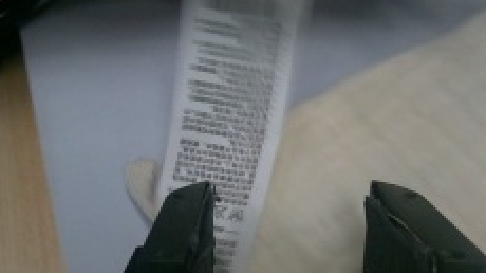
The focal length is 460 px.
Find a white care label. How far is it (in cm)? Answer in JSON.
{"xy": [231, 115], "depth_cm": 15.3}
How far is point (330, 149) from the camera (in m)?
0.14
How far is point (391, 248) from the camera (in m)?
0.08
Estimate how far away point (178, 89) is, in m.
0.16
